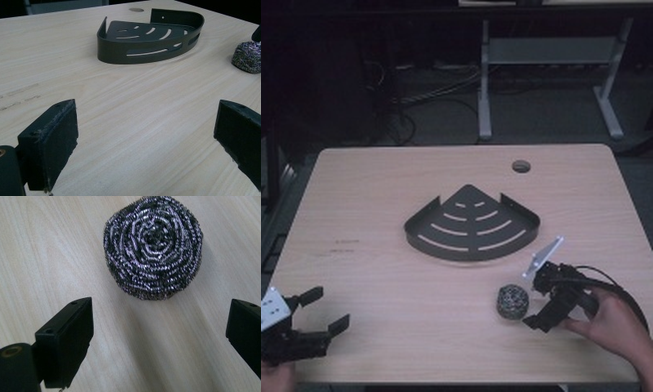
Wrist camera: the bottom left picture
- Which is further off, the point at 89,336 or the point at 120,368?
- From the camera's viewpoint, the farther of the point at 89,336 and the point at 120,368 is the point at 120,368.
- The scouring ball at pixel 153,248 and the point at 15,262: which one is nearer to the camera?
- When the scouring ball at pixel 153,248 and the point at 15,262 are compared by distance to the camera, the closer is the scouring ball at pixel 153,248.
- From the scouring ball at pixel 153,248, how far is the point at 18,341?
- The direct distance between the scouring ball at pixel 153,248 and the point at 18,341 works out to 12.6 cm.
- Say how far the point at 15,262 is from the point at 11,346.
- The straight-line distance between the point at 15,262 and the point at 11,346 is 10.7 cm.
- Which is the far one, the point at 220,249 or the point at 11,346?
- Measured from the camera, the farther of the point at 220,249 and the point at 11,346 is the point at 220,249.
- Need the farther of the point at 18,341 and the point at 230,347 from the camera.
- Comparing the point at 18,341 with the point at 230,347, the object at greater depth is the point at 18,341.
